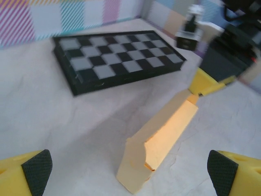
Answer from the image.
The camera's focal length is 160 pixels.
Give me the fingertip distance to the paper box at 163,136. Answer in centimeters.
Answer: roughly 11.9cm
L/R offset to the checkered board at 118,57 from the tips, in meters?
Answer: left 0.025m
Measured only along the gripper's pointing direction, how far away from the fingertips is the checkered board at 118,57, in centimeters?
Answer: roughly 36.0cm
